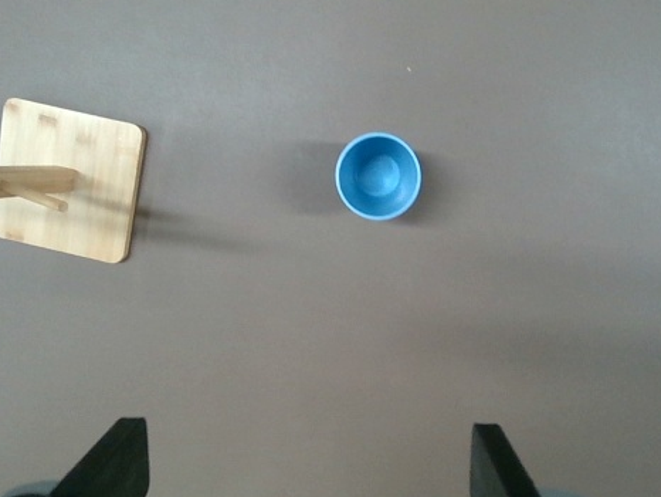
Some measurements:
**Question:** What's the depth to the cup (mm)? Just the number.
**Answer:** 586

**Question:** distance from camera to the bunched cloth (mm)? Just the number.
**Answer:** Not in view

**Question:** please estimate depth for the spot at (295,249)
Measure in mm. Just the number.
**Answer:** 625

